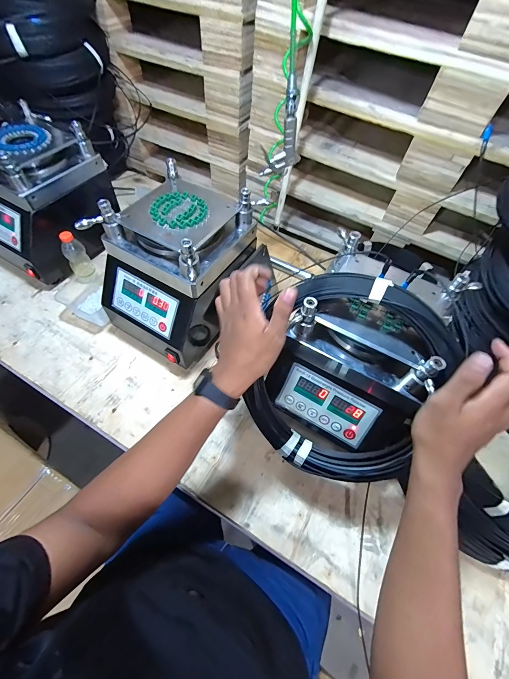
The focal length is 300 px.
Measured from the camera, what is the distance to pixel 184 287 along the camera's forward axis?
0.518 metres

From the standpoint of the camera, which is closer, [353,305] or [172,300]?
[353,305]

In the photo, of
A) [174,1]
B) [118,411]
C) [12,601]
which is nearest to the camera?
[12,601]

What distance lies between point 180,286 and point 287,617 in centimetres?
55.5

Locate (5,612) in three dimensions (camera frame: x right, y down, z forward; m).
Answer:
(-0.188, 0.206, 0.225)

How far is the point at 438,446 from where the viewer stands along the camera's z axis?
31.0 cm

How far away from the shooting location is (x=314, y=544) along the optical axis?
514 mm

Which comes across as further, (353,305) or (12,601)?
(353,305)

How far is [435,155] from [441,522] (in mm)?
775

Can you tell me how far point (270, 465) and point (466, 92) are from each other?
0.851 meters

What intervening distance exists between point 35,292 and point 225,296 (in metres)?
0.664

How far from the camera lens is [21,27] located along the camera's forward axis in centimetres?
71.5

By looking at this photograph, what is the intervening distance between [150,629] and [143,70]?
142.4 cm

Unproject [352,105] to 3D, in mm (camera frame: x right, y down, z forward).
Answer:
(236, -563, 718)

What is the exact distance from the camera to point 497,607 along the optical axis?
1.583ft

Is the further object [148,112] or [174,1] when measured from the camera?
[148,112]

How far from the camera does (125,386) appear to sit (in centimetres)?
64.8

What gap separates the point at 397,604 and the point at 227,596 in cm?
21.5

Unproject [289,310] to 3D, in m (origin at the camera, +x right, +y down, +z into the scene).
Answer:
(0.040, -0.033, 0.341)

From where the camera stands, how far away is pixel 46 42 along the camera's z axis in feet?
2.514

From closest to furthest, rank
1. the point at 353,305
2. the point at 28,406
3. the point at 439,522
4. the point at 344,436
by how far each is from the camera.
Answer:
1. the point at 439,522
2. the point at 353,305
3. the point at 344,436
4. the point at 28,406

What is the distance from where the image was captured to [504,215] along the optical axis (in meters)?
0.515

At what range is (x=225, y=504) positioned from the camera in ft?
1.764
